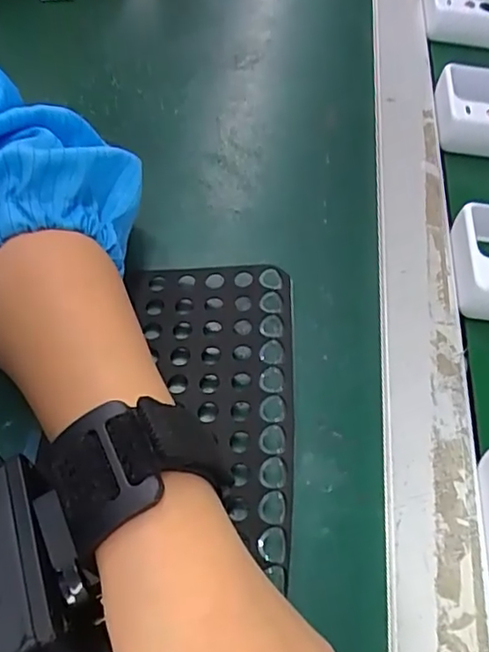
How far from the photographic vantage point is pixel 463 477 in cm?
24.4

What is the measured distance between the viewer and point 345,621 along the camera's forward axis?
0.21 meters

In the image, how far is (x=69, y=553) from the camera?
0.17m

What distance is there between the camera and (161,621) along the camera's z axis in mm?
142

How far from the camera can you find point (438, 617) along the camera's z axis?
0.698 feet

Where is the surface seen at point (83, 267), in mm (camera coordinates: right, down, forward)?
(-57, -21, 207)

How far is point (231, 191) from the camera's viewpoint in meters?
0.33

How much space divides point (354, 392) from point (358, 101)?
21.7cm

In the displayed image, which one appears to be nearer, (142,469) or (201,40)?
(142,469)

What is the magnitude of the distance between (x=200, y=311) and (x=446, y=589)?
0.518 ft

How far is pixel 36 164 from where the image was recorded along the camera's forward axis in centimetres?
21.3

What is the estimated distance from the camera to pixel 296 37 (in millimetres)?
493

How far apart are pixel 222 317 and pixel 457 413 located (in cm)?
11.8

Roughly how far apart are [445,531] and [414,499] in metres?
0.02

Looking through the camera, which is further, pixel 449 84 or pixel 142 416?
pixel 449 84

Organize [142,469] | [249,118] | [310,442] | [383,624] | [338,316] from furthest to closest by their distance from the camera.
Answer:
[249,118] > [338,316] > [310,442] > [383,624] > [142,469]

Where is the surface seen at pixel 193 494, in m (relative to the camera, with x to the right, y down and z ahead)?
(-0.014, 0.047, 0.163)

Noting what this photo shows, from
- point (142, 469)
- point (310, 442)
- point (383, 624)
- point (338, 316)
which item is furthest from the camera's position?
point (338, 316)

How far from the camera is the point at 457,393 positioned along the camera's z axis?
0.876ft

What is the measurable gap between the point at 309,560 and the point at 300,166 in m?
0.22

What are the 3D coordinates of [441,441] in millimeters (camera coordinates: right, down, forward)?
(88, 51, 253)

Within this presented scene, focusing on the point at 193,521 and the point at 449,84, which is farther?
the point at 449,84

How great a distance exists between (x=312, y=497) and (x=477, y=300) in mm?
131
